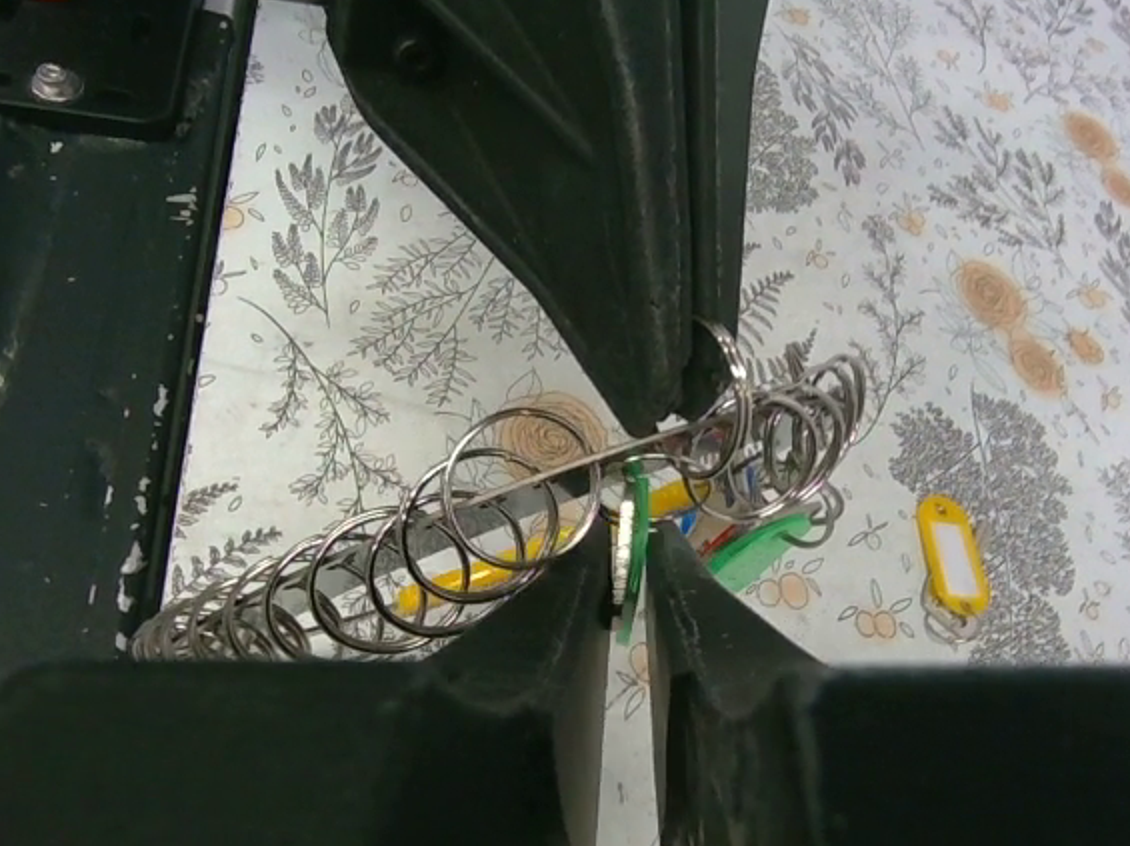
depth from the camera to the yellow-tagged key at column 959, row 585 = 289 mm
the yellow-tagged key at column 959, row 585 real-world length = 49 mm
